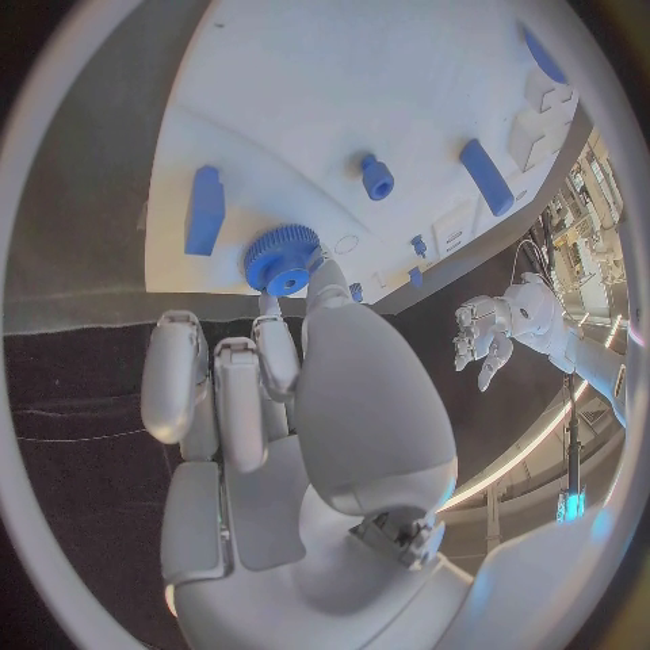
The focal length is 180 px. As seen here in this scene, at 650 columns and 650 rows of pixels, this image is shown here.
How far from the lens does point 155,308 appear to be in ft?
0.377

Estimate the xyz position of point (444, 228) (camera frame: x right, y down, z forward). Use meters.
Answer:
(0.143, -0.088, 0.168)

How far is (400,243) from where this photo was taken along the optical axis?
184 mm

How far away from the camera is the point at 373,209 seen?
106mm

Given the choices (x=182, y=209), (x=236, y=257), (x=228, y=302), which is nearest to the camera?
(x=182, y=209)

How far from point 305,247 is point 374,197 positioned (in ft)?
0.166

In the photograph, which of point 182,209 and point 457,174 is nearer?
point 182,209

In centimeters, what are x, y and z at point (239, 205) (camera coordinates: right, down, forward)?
(-4.0, -4.7, 7.8)

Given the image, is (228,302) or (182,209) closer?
(182,209)

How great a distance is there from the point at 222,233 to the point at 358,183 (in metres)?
0.076

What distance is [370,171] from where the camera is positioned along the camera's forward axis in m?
0.065

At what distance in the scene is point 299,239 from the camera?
103 mm

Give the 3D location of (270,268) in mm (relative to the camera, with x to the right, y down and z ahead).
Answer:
(-30, -28, 109)

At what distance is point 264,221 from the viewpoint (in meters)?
0.095

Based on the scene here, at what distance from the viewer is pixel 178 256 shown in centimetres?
8.7

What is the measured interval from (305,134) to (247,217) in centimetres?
4.8

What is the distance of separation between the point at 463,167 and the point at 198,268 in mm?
188

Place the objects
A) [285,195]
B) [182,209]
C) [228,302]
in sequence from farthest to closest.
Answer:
1. [228,302]
2. [285,195]
3. [182,209]

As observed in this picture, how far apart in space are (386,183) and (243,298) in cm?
14.6

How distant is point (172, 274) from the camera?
9.6 cm

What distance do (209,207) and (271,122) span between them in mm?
31

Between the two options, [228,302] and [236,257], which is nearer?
[236,257]

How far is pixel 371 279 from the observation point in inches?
10.17
